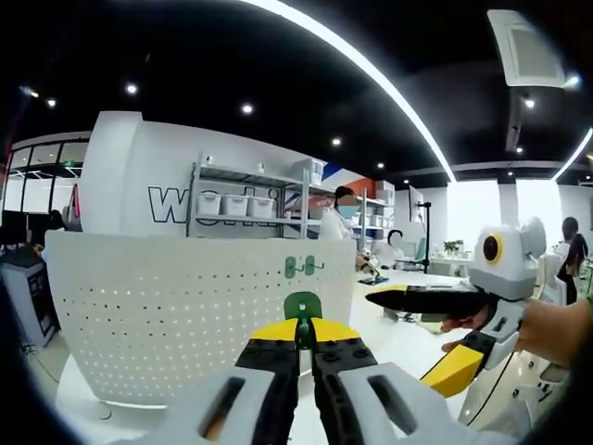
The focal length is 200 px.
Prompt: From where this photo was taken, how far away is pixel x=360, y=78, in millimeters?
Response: 1818

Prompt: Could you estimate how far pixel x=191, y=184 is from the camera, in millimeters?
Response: 2326

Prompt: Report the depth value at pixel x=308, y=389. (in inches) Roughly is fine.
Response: 14

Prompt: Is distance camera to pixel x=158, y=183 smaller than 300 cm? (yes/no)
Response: Yes

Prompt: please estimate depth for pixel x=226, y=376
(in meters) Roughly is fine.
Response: 0.05

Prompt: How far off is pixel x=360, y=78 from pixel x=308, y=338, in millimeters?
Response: 2662

